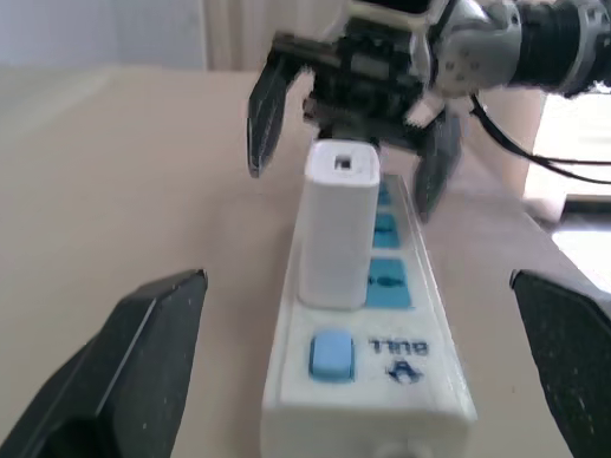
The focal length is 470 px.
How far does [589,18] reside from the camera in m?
0.273

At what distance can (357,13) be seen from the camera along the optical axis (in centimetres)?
21.0

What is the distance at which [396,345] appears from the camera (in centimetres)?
12.3

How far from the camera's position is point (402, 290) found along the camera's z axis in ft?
0.477

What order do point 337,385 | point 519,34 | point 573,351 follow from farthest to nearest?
point 519,34, point 337,385, point 573,351

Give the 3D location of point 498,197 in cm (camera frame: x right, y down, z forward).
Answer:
(11.5, -1.9, 27.6)

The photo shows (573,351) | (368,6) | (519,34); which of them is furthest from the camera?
(519,34)

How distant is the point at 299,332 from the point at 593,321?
2.81 inches

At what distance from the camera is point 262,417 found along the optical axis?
0.354ft

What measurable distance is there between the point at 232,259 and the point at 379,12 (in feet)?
0.419

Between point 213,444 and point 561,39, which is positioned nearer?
point 213,444

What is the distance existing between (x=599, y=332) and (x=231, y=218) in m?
0.195

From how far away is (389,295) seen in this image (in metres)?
0.142

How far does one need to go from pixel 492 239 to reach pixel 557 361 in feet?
0.552

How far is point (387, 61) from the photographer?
0.208 meters

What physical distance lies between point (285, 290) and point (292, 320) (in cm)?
1.5

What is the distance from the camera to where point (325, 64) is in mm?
208

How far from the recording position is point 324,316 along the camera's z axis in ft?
0.429

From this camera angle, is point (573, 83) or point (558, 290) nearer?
point (558, 290)

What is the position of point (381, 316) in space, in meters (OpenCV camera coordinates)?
(0.022, 0.025, 0.133)

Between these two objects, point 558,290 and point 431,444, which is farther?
point 431,444

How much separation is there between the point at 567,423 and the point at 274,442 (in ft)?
0.215

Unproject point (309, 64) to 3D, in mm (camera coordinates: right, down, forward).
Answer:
(2, -73, 210)
